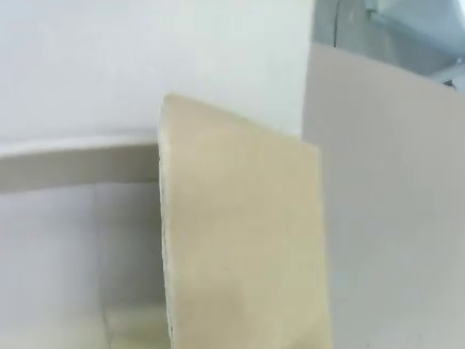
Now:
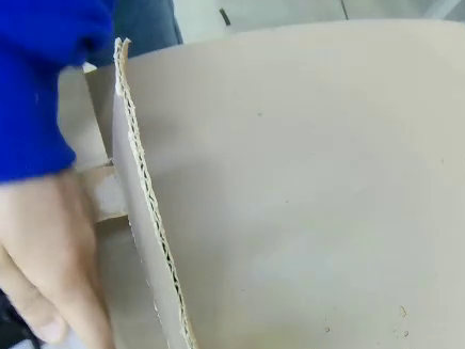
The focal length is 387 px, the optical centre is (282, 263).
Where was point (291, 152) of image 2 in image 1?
[374, 179]
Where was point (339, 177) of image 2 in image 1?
[402, 213]
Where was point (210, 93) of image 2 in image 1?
[322, 98]
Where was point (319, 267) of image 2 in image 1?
[375, 287]
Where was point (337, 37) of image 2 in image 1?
[420, 89]
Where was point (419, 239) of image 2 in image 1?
[442, 280]
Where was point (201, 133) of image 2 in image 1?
[308, 134]
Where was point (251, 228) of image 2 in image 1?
[333, 239]
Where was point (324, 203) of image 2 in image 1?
[389, 232]
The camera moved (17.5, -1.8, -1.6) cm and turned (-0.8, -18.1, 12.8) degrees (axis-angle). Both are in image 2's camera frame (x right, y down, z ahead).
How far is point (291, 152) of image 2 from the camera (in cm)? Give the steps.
Match in image 1: (374, 179)
Lens distortion: small
Without the rotation = (374, 179) rotated by (0.8, 18.1, -12.8) degrees = (492, 126)
Shift in x = 492 - 291 = 201 px
Pixels from centre = 492 - 282 = 210 px
Depth = (focal length * move right - pixels from centre * move ahead) / shift = (387 * 17.5 - 210 * (-1.6)) / 201 = (6772.5 - (-336)) / 201 = 7108.5 / 201 = 35.4 cm
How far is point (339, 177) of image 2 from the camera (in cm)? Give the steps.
Match in image 1: (402, 213)
Lens distortion: small
Without the rotation = (402, 213) rotated by (0.8, 18.1, -12.8) degrees = (537, 154)
Shift in x = 537 - 339 = 198 px
Pixels from centre = 537 - 282 = 255 px
Depth = (focal length * move right - pixels from centre * move ahead) / shift = (387 * 17.5 - 255 * (-1.6)) / 198 = (6772.5 - (-408)) / 198 = 7180.5 / 198 = 36.3 cm
